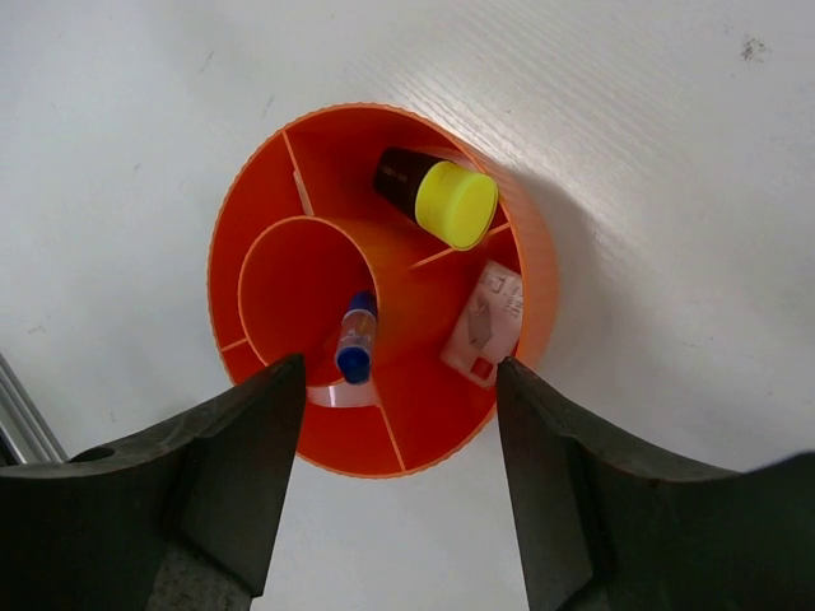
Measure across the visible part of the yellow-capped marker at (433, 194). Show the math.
True span ≈ 2.6 cm
Endpoints: (421, 227), (447, 161)
Apparent span = √((447 − 421)² + (227 − 161)²) = 71 px
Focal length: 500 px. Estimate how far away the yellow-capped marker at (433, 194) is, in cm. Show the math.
Depth = focal length × true span ÷ apparent span = 500 × 2.6 ÷ 71 = 18.3 cm
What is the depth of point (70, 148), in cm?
41.3
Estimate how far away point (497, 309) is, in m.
0.22
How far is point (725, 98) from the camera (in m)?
0.22
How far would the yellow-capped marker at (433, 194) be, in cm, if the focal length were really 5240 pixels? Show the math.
Depth = focal length × true span ÷ apparent span = 5240 × 2.6 ÷ 71 = 191.9 cm
